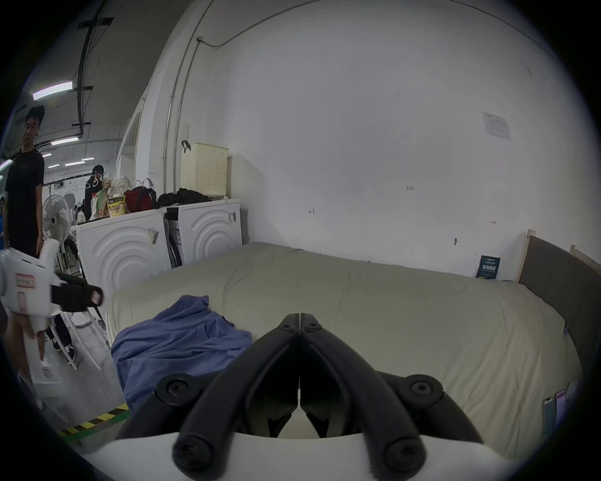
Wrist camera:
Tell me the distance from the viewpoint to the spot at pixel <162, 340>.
Depth: 36 cm.
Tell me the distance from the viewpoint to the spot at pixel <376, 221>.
Depth: 104 cm.
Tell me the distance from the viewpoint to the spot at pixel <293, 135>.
Depth: 117 cm.
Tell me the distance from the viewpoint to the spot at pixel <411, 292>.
Depth: 65 cm.
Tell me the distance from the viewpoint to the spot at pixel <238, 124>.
Depth: 139 cm.
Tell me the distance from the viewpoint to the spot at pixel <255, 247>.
Depth: 125 cm.
